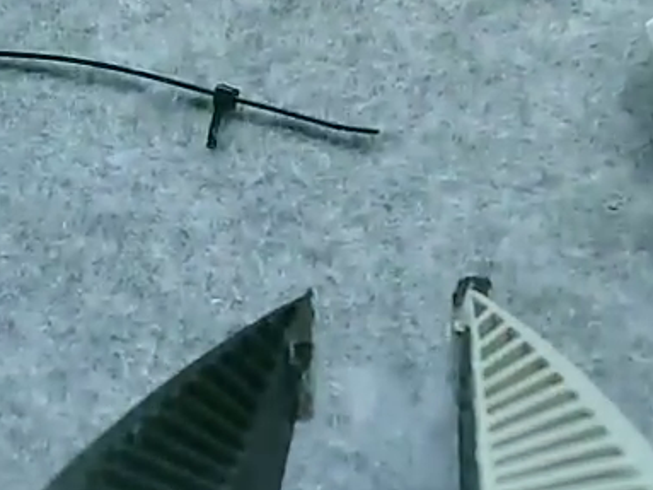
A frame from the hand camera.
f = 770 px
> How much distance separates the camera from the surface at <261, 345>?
roughly 126 millimeters
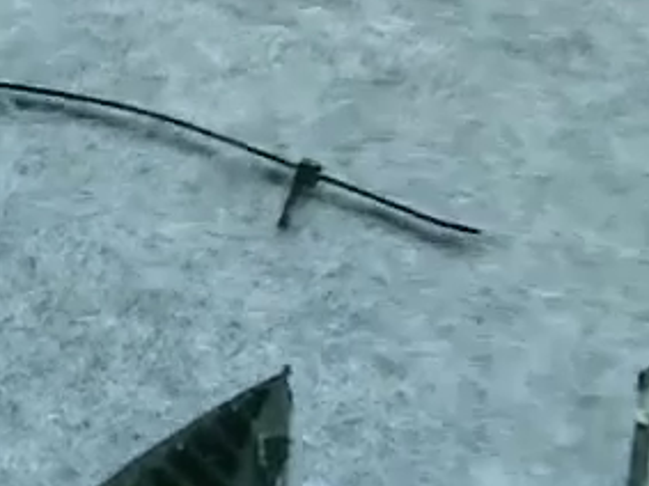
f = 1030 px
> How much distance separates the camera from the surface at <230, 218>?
roughly 200 millimeters
